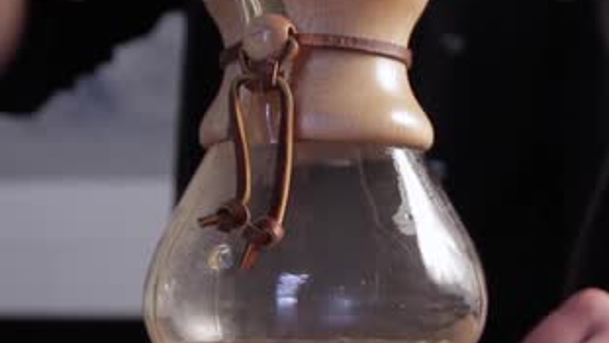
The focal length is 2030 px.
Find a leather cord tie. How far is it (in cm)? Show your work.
Position in the image: (261, 79)
Edge pixels: (247, 269), (271, 16)
Apparent span = sqrt((271 - 247)**2 + (269 - 16)**2) = 254 px
Real span ~ 9.8 cm
Distance from the camera = focal length * real span / apparent span = 2030 * 9.8 / 254 = 78.3 cm
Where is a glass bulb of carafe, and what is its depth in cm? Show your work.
Position in the image: (318, 283)
Edge pixels: (145, 306), (478, 263)
Apparent span = sqrt((478 - 145)**2 + (306 - 263)**2) = 336 px
Real span ~ 13.1 cm
Distance from the camera = focal length * real span / apparent span = 2030 * 13.1 / 336 = 79.1 cm
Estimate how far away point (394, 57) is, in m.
0.811
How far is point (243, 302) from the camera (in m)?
0.789
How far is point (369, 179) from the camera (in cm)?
80.1
